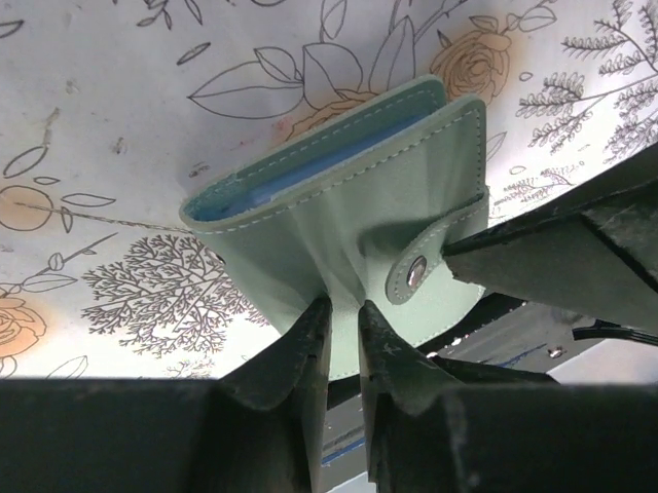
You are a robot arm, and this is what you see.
The photo places the spot at pixel (370, 63) at a depth of 11 centimeters.
From the spot at pixel (273, 89) to the spot at pixel (461, 213) it is 7 centimeters.
The range from the camera to the spot at pixel (424, 196) is 12 centimeters.
From the viewpoint of this photo, the spot at pixel (461, 213) is 13 centimeters away.
Of the spot at pixel (183, 257) and the spot at pixel (273, 89), the camera is closer to the spot at pixel (273, 89).
From the lens, the spot at pixel (81, 289) is about 12 centimeters away.
Measured from the camera, the spot at pixel (596, 137) is 16 centimeters away.
